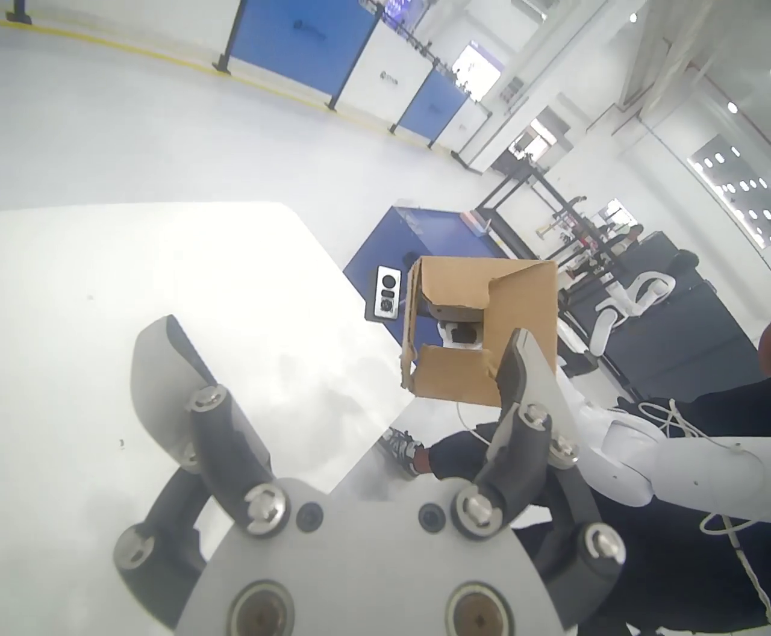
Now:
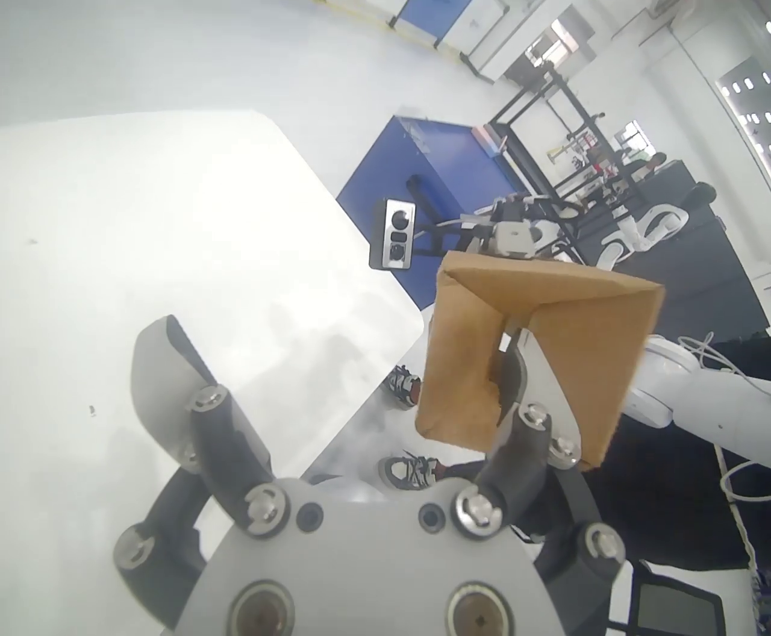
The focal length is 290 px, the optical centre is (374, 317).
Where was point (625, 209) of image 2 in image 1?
[612, 276]
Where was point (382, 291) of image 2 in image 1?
[383, 355]
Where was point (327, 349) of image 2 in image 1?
[330, 401]
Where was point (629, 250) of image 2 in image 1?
[623, 316]
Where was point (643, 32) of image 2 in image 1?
[614, 124]
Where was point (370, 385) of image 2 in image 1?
[368, 440]
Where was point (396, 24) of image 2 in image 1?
[396, 130]
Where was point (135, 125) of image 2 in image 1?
[182, 212]
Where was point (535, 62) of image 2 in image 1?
[518, 155]
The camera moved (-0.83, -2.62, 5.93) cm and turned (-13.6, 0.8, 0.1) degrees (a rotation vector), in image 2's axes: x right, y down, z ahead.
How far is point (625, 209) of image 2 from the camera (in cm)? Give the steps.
Same point in image 1: (612, 276)
Lens distortion: too large to triangulate
Depth by eye ≈ 241.7 cm
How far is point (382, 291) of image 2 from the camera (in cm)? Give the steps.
Same point in image 1: (383, 355)
Lens distortion: small
With the camera's turn undone = (383, 355) rotated by (13.6, -0.8, -0.1) degrees = (379, 286)
Shift in y = 286 - 291 = -5 px, too small to triangulate
Depth by eye ≈ 59.5 cm
